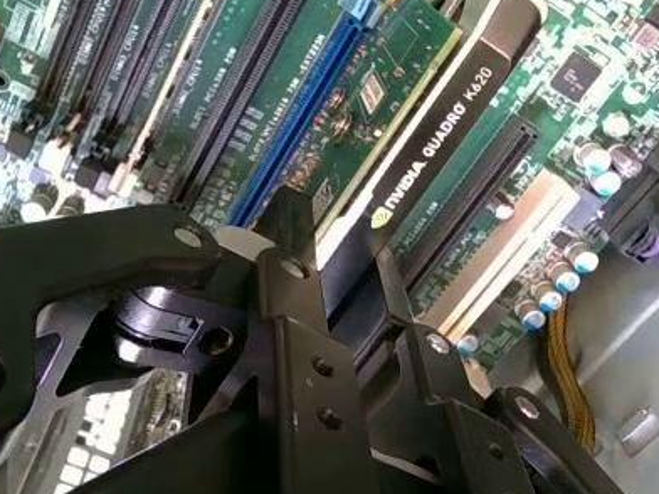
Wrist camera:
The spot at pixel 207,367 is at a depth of 11 cm.
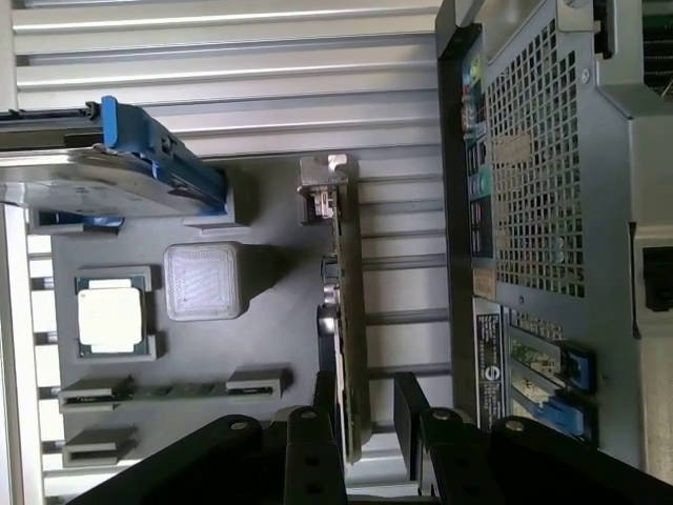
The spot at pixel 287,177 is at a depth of 29 cm.
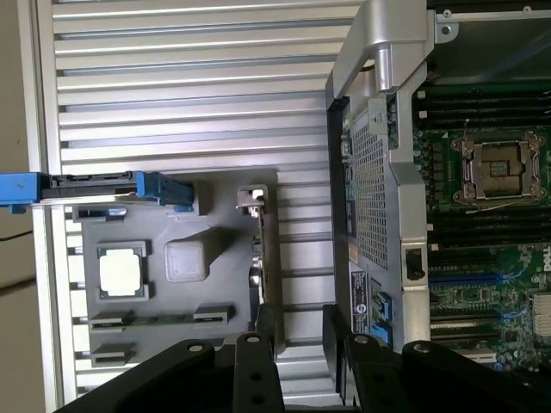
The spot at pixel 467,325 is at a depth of 36 cm.
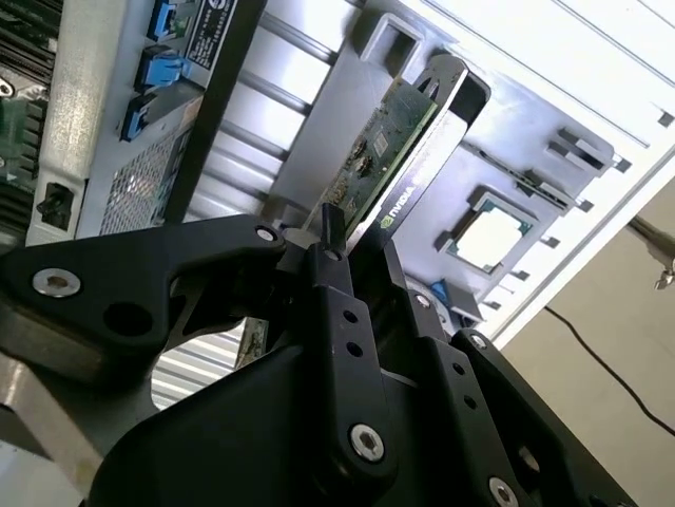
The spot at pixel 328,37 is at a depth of 28 cm.
